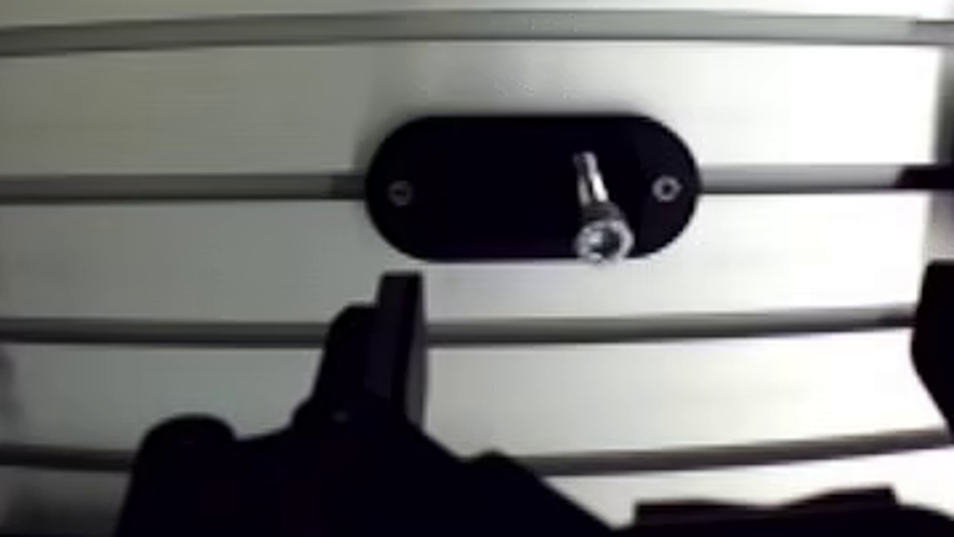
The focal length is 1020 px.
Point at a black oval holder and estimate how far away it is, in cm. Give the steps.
Pixel: (474, 171)
Edge pixels: (365, 188), (700, 188)
Size in the image = 700 - 365 = 335 px
Real size ≈ 10.5 cm
Distance from the camera = focal length · real size / size in the image = 1020 · 10.5 / 335 = 32.0 cm
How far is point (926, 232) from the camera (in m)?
0.34
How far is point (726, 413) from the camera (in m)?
0.34
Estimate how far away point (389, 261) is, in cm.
32.9
